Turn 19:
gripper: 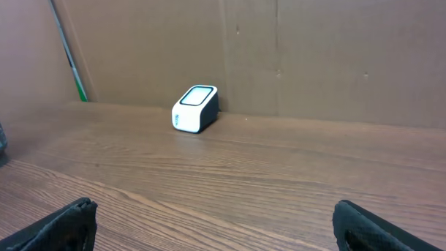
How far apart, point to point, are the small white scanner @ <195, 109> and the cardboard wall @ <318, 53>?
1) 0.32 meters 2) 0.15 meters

1)

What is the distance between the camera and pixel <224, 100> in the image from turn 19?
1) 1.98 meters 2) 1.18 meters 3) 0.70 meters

3)

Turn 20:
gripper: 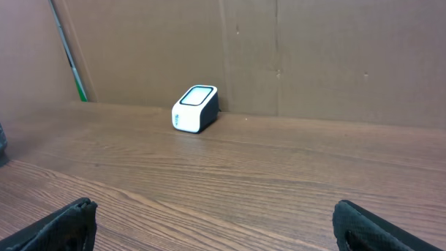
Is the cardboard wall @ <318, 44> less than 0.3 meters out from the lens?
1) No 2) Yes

1)

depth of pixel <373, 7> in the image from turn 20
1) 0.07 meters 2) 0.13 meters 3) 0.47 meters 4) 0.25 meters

3)

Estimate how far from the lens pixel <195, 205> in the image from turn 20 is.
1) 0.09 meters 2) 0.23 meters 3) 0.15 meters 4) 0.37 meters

4)

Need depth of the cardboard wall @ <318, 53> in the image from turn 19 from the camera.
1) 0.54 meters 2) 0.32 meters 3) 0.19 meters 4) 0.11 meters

1)

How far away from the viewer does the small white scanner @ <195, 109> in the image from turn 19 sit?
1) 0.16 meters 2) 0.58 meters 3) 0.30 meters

2)

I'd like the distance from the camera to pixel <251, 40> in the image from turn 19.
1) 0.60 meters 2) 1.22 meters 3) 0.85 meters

1)

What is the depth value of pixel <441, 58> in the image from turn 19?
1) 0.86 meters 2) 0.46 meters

2)

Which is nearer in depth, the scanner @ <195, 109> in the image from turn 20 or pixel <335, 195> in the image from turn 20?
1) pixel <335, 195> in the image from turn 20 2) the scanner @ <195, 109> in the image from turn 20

1)

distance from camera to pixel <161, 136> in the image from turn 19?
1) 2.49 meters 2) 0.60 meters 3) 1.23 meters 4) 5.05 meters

2)

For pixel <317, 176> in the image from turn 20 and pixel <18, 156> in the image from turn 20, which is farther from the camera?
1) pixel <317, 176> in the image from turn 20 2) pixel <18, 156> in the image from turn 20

2)

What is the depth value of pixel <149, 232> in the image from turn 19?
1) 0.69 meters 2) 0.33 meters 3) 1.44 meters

2)

